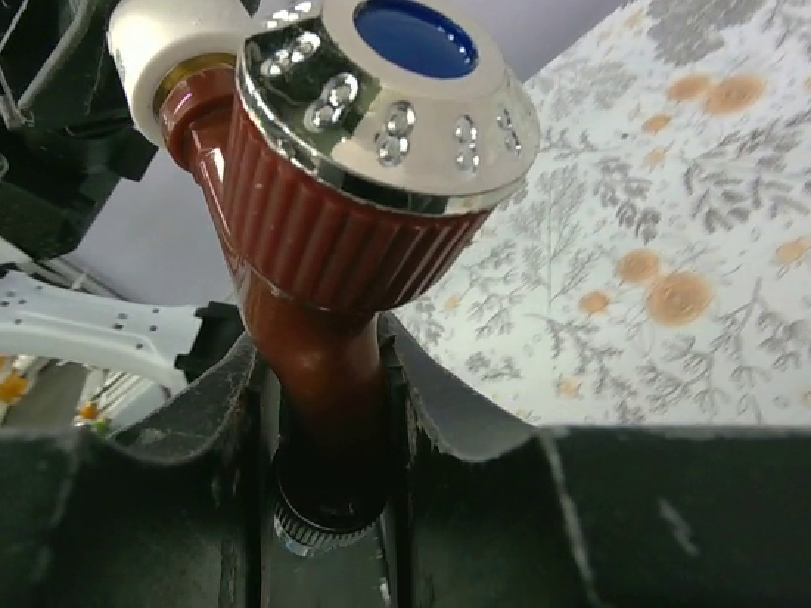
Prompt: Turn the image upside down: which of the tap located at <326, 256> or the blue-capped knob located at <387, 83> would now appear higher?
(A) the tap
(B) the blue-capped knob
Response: A

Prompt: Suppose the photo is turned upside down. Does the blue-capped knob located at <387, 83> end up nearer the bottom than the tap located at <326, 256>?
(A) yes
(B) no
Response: A

